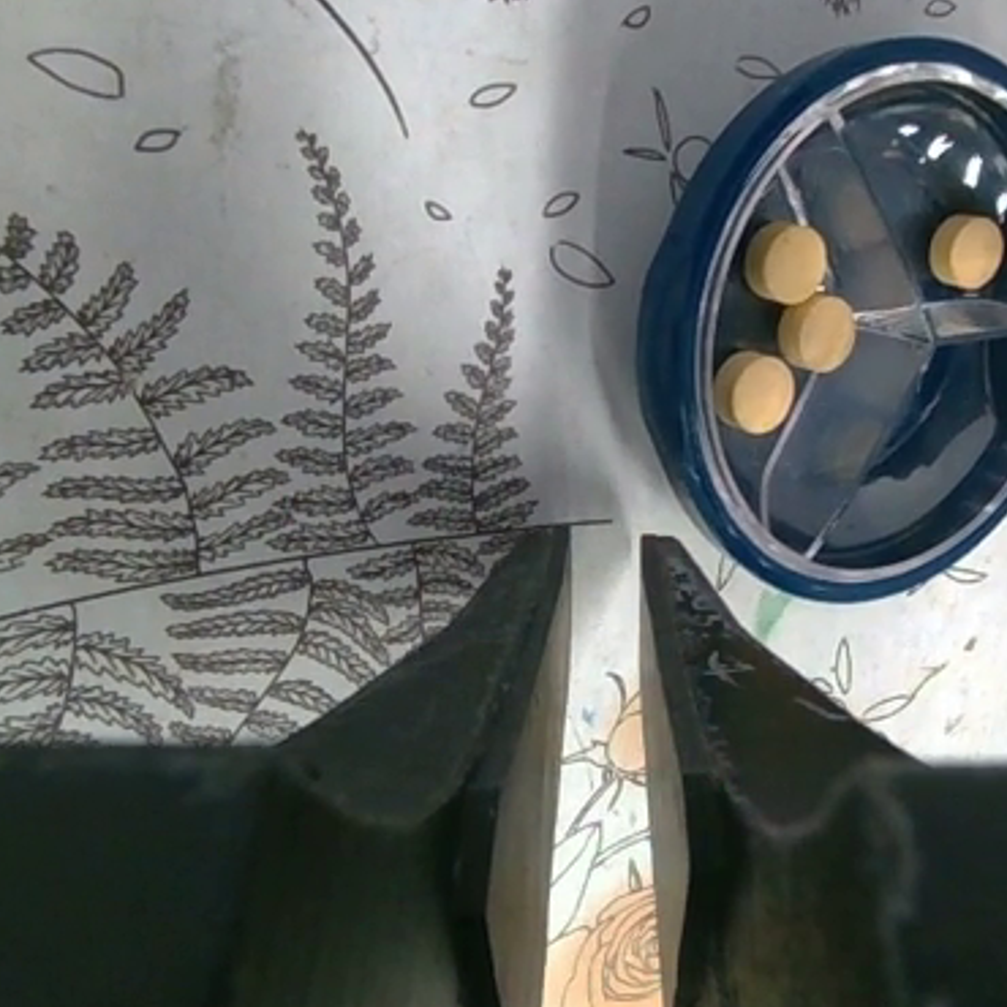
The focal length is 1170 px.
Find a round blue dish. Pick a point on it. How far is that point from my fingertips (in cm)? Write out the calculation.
Where the fingertips would meet: pixel (597, 560), depth ~ 14.9 cm
Round blue dish: pixel (902, 134), depth ~ 15.4 cm
Forward = object depth - fingertip depth = 15.4 - 14.9 = 0.5 cm
Right of the fingertips ~ 4.0 cm
Down from the fingertips ~ -5.5 cm
Total distance = sqrt(forward**2 + right**2 + down**2) = sqrt(0.5**2 + 4.0**2 + (-5.5)**2) = 6.8 cm
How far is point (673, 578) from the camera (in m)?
0.124
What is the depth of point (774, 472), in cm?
15.7
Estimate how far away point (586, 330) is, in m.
0.148
